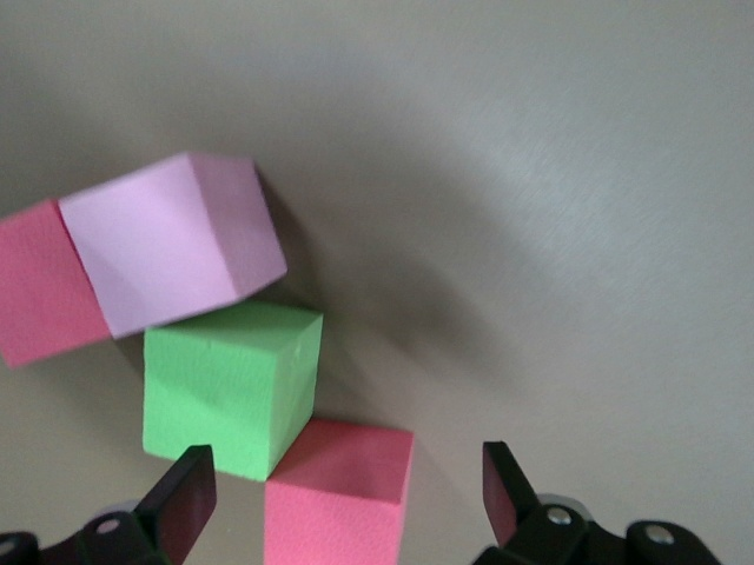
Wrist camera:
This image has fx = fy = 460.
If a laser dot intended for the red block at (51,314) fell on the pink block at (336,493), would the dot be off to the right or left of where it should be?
right

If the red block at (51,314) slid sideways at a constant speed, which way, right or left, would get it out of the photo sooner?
left

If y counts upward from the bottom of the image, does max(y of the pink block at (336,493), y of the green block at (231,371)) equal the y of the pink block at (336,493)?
no

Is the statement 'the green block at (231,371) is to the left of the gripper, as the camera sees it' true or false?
true

